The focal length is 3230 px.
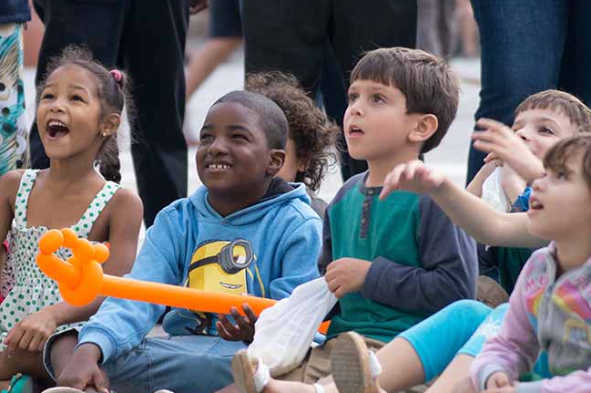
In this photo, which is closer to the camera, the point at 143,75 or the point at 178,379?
the point at 178,379

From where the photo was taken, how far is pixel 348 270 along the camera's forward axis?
8003mm

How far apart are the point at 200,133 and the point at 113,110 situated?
1.65ft

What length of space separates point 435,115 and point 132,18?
3.89m

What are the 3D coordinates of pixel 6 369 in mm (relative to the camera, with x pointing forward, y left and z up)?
(9256, 829, -497)

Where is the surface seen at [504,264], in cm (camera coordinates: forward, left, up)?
(923, -60, -20)

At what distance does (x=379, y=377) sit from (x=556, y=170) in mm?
933

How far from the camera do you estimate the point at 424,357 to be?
7.59 m

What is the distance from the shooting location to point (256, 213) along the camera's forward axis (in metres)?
9.15

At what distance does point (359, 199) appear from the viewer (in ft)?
27.5

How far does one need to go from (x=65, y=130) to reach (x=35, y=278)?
0.46 m

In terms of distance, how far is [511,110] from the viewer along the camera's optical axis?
10.4 metres

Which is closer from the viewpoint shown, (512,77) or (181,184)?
(512,77)

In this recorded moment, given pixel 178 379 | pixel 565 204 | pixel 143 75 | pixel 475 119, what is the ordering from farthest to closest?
1. pixel 143 75
2. pixel 475 119
3. pixel 178 379
4. pixel 565 204

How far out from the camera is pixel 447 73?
8.67 meters

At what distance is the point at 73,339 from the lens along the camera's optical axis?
904 centimetres

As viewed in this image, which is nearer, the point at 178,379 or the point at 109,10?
the point at 178,379

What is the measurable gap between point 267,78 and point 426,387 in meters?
2.99

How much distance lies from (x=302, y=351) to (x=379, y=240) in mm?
342

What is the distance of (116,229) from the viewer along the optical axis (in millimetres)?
9501

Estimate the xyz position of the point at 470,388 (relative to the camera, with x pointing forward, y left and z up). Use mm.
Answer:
(7033, -380, -418)

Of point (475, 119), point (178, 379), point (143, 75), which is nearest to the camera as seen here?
point (178, 379)

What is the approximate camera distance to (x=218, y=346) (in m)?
8.98
